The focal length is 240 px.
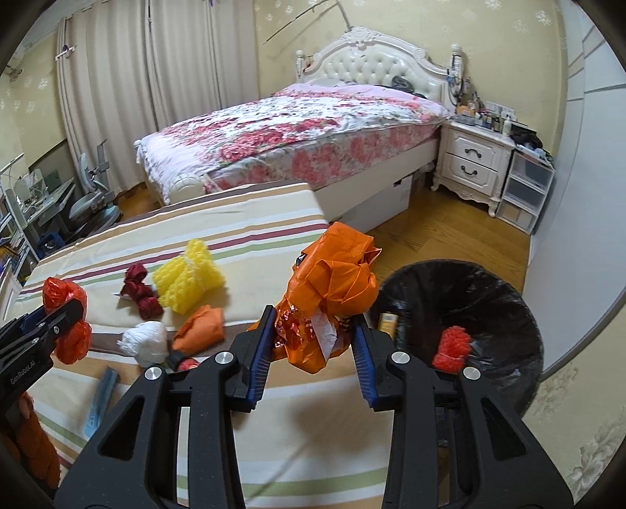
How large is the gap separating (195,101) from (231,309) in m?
2.96

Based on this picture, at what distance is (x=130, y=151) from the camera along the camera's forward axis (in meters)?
1.93

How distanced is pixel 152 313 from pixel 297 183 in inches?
11.77

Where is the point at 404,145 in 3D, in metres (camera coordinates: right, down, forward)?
(0.479, -0.563, 1.122)

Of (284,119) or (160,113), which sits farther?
(160,113)

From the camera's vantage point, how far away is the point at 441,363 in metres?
0.30

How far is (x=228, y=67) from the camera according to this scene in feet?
7.12

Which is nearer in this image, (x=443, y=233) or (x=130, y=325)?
(x=130, y=325)

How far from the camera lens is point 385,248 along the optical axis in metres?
1.22

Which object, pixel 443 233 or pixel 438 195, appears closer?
pixel 443 233

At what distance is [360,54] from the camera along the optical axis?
1685 millimetres

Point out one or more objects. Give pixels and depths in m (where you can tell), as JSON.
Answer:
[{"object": "yellowish pack", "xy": [387, 323], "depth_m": 0.298}, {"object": "black-lined bin", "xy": [489, 282], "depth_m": 0.305}, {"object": "flat blue wrapper", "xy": [102, 399]}, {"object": "bumpy yellow foam net", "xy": [188, 276]}, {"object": "striped worktop", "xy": [274, 392], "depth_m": 0.156}, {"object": "dark red ruffled scrap", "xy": [139, 292], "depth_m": 0.202}]

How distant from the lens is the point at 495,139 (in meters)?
1.08

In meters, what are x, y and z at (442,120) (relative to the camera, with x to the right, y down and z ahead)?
(0.828, -0.854, 1.224)

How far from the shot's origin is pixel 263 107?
4.576 feet

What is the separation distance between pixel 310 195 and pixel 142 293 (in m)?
0.26

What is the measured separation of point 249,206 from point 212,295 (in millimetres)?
167

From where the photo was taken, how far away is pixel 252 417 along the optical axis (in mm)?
141
